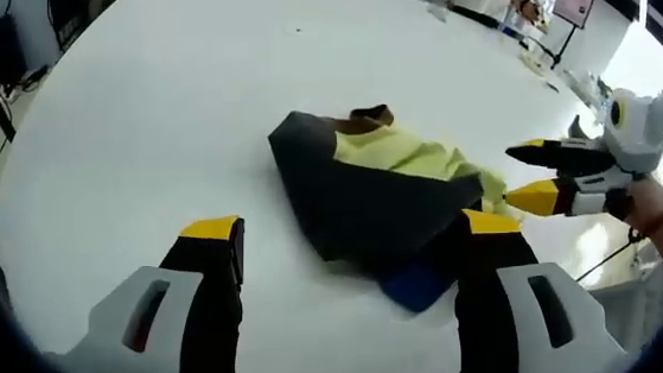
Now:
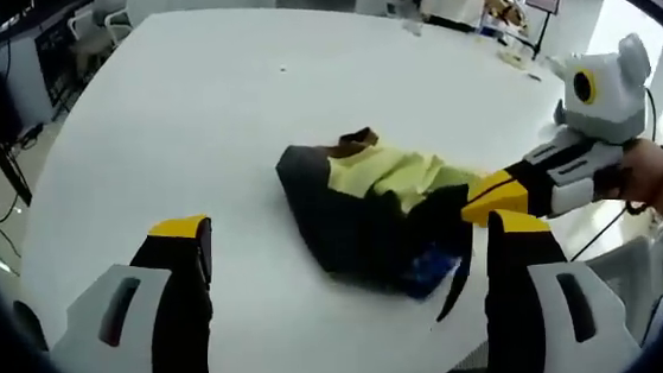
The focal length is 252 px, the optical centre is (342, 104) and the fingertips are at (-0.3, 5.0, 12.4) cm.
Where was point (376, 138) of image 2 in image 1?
[392, 118]
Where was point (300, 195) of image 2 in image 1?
[297, 170]
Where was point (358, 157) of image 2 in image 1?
[370, 137]
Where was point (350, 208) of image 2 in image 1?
[357, 192]
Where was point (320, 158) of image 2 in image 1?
[327, 131]
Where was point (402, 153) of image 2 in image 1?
[420, 141]
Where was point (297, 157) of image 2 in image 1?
[299, 126]
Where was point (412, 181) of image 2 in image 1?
[432, 172]
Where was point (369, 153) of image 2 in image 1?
[382, 134]
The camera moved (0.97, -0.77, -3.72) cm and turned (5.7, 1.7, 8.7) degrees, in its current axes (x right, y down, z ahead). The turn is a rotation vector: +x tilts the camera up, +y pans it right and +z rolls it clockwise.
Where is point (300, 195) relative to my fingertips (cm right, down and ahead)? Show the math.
Same point in image 1: (297, 170)
Lens distortion: too large to triangulate
Depth ≈ 24.1 cm
Right of the camera ≈ -4.3 cm
Down from the camera ≈ 9.2 cm
From the fingertips = (right, down, depth) - fingertips = (-4.3, 9.2, 24.1) - (-0.3, 5.0, 12.4) = (-4.0, 4.2, 11.7) cm
Is that point where the fingertips would close? no
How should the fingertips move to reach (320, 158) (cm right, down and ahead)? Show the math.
Same point in image 1: (327, 131)
Lens distortion: small
Without the rotation = (327, 131) rotated by (-5.7, -1.7, -8.7) degrees = (325, 159)
Parallax in x = 325 - 320 = 5 px, too small to triangulate
Depth ≈ 30.3 cm
Right of the camera = (x - centre x) · depth / focal length = (320 - 342) · 30.3 / 252 = -2.6 cm
Down from the camera = (y - centre y) · depth / focal length = (158 - 104) · 30.3 / 252 = 6.5 cm
From the fingertips = (right, down, depth) - fingertips = (-2.6, 6.5, 30.3) - (-0.3, 5.0, 12.4) = (-2.3, 1.5, 17.9) cm
Is that point where the fingertips would close? no
